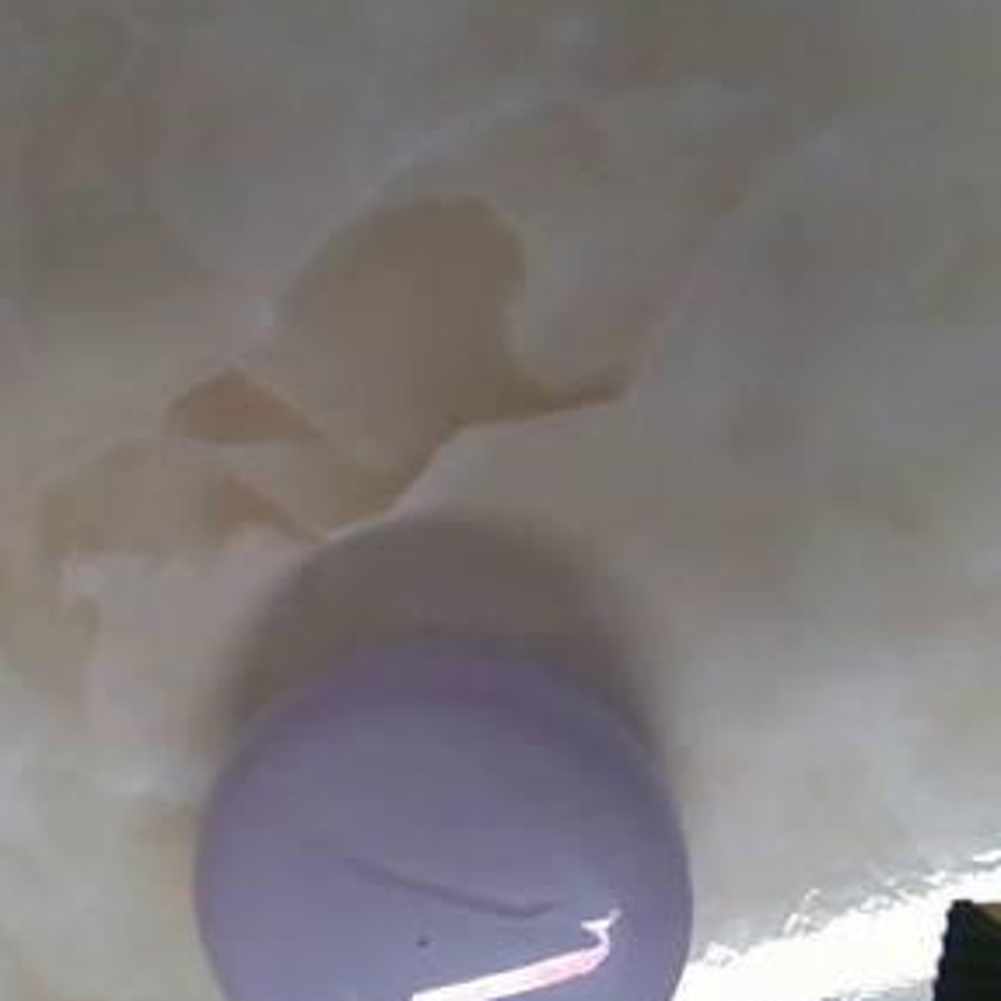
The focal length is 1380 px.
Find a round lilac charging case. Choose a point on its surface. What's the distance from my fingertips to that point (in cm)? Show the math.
Where the fingertips would meet: at (395, 972), depth ≈ 9.3 cm
Round lilac charging case: at (442, 855), depth ≈ 12.9 cm
Ahead = object depth − fingertip depth = 12.9 − 9.3 = 3.6 cm
Right of the fingertips ≈ 0.5 cm
Down from the fingertips ≈ 0.2 cm
Total distance = √(ahead² + right² + down²) = √(3.6² + 0.5² + 0.2²) = 3.6 cm
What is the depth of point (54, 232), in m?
0.14
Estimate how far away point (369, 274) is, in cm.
13.9
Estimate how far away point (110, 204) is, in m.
0.14
